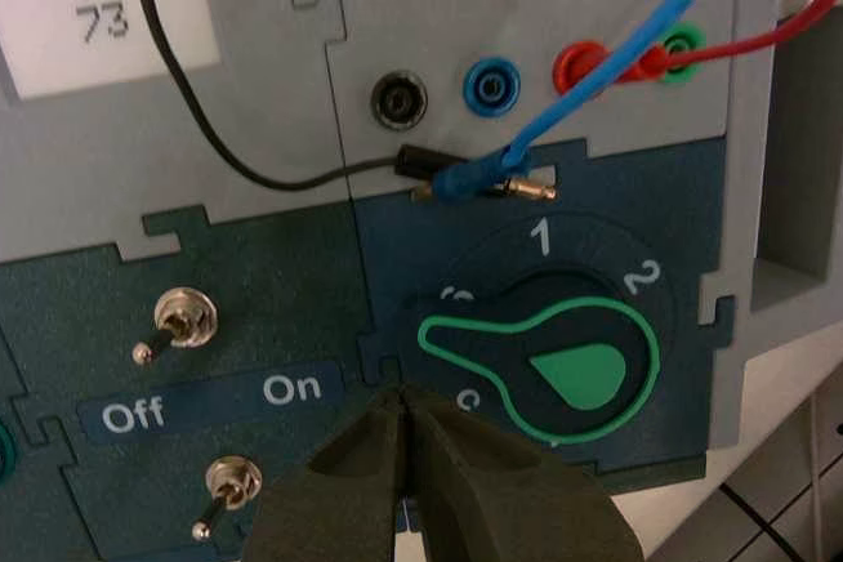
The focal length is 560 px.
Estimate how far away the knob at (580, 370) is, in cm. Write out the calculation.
Physical span ≈ 4.9 cm
Edges: (488, 301), (636, 413)
Span in pixels = √((636 − 488)² + (413 − 301)²) = 186 px
Depth = focal length × physical span / span in pixels = 560 × 4.9 / 186 = 14.8 cm
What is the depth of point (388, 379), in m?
0.164
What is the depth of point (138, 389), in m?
0.159
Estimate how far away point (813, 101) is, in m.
0.154
